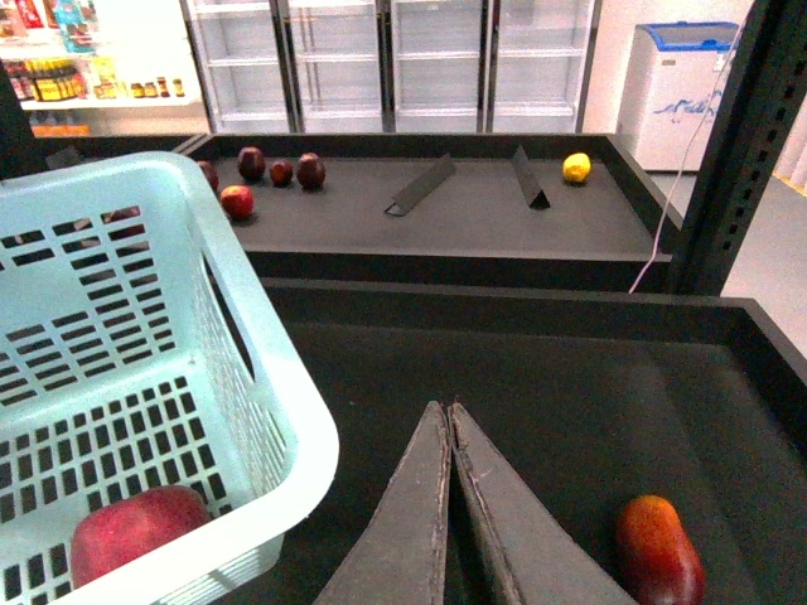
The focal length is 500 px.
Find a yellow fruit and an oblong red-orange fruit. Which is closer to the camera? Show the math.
Yellow fruit: at (576, 168), depth ~ 125.8 cm
Oblong red-orange fruit: at (658, 548), depth ~ 44.7 cm
Depths: 44.7 < 125.8
Closer: oblong red-orange fruit
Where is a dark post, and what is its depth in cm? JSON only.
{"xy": [744, 140], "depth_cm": 62.6}
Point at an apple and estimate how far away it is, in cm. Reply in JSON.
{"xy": [133, 531], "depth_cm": 30.3}
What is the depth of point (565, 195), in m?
1.212
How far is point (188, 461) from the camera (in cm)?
40.6
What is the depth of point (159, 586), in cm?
16.7
